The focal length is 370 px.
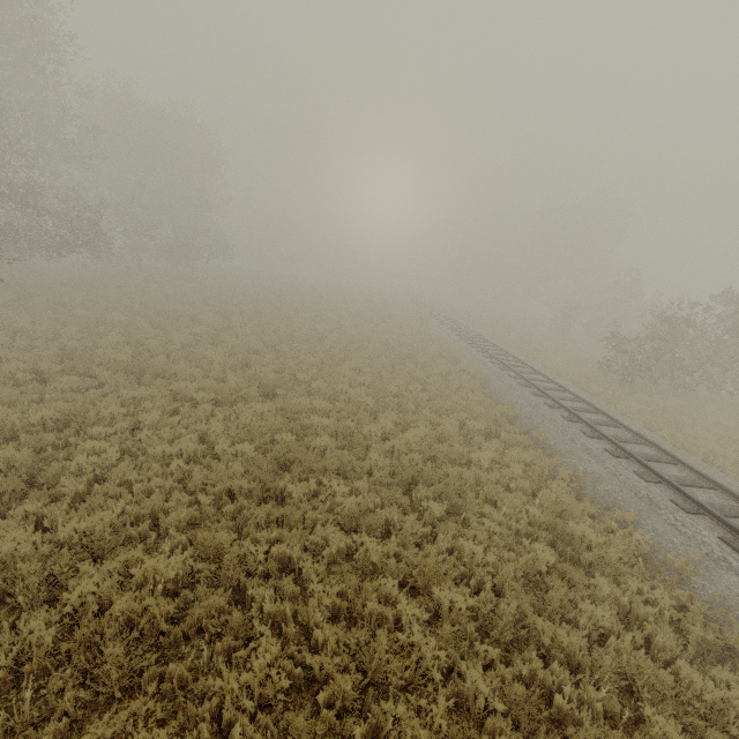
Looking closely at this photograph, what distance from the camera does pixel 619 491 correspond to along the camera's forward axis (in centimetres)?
923

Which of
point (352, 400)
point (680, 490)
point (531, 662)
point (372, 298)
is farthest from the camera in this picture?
point (372, 298)

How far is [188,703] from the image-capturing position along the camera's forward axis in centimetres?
414

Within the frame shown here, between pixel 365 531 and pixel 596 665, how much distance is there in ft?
12.6

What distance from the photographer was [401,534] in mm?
6855

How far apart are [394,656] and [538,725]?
1.81 metres

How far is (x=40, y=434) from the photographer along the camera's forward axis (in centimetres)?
805

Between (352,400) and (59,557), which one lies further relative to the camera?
(352,400)

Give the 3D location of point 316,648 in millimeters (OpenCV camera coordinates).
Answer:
(-704, 3735, 4949)

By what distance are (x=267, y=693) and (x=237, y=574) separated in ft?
5.06

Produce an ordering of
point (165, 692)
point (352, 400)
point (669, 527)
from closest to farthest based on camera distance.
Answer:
point (165, 692), point (669, 527), point (352, 400)

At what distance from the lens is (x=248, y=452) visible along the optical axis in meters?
8.45

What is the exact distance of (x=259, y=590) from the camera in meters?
5.29

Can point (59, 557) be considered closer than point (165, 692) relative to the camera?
No

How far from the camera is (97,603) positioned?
15.9ft

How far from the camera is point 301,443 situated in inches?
383

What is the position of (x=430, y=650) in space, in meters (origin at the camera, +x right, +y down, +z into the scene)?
(0.77, 3.58, 4.70)

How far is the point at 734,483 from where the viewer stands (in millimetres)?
10789

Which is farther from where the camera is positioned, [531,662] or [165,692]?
[531,662]
